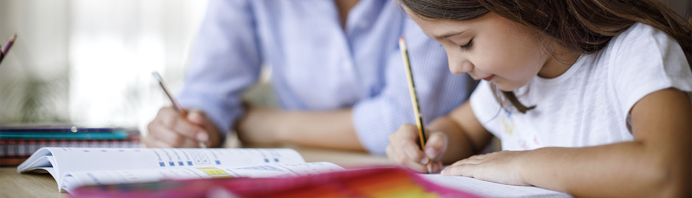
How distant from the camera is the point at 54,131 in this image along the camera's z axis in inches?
35.4

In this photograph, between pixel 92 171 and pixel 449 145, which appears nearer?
pixel 92 171

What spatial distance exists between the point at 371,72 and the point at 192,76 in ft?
1.46

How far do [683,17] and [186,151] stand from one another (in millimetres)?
712

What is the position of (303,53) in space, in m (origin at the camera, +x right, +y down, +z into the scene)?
(-0.10, -0.11, 1.25)

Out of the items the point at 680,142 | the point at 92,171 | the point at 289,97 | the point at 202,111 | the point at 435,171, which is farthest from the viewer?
the point at 289,97

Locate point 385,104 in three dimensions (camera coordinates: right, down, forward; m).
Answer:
(0.09, 0.01, 1.08)

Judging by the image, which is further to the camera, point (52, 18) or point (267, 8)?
point (52, 18)

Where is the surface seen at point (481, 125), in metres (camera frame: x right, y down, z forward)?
(0.25, 0.05, 0.94)

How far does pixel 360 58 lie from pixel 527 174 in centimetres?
72

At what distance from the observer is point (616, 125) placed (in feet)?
2.18

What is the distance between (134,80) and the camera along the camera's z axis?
3.27m

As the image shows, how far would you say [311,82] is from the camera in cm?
127

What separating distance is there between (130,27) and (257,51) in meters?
2.31

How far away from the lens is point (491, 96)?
0.87 meters

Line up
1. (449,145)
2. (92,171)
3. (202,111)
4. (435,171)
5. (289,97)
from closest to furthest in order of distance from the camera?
1. (92,171)
2. (435,171)
3. (449,145)
4. (202,111)
5. (289,97)

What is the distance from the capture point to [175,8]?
11.4 ft

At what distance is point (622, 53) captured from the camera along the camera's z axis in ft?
1.96

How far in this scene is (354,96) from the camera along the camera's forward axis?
1253 mm

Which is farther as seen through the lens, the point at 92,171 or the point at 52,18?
the point at 52,18

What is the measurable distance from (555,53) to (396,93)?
44 cm

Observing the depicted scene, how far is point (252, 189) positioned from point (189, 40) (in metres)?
3.33

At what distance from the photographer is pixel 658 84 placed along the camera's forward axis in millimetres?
499
